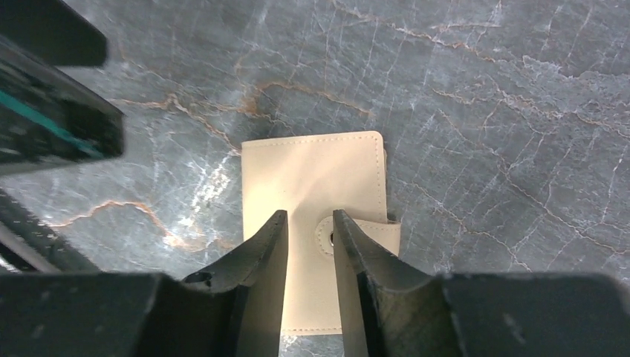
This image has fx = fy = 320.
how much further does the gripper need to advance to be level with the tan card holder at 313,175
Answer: 3.4 centimeters
